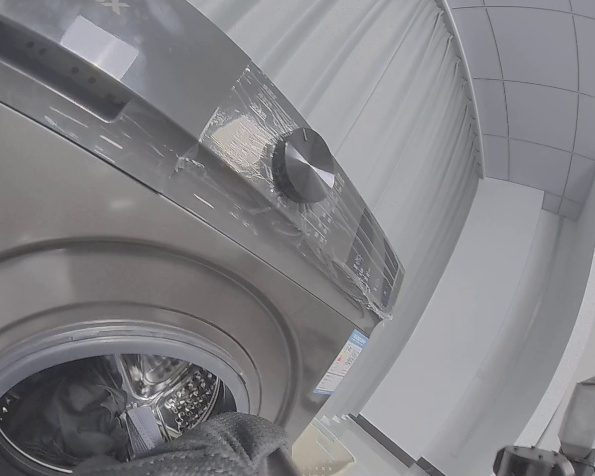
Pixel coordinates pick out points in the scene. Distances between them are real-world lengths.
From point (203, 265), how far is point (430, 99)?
6.053 feet

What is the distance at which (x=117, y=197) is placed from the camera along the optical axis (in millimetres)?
134

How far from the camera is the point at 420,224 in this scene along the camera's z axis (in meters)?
1.73

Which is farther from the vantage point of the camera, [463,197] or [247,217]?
[463,197]

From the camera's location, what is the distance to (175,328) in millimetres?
186

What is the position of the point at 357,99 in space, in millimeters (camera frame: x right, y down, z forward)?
(262, -577, 1055)

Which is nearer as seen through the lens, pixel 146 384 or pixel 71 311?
pixel 71 311

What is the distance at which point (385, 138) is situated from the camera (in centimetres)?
123.5

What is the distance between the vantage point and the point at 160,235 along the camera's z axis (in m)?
0.16

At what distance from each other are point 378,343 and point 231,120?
196.8 centimetres

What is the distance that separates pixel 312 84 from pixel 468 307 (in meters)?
2.27

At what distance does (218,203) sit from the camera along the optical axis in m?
0.18

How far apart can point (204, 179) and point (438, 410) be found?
99.57 inches

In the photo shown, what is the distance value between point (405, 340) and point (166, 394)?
2.26 metres

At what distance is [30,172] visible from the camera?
0.319 ft

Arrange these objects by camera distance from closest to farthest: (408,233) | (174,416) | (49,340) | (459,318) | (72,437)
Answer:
(49,340) < (72,437) < (174,416) < (408,233) < (459,318)

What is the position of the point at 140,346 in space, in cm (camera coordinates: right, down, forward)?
(-11.9, 8.0, 16.1)

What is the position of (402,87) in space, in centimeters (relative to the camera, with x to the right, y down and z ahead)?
(56.4, -78.9, 127.6)

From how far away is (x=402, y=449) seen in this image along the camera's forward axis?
171.3 cm

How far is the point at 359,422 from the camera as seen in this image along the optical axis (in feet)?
6.59

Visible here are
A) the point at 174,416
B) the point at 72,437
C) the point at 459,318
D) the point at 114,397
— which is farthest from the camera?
the point at 459,318

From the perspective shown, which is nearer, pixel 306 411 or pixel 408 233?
pixel 306 411

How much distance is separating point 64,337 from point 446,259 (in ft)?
9.05
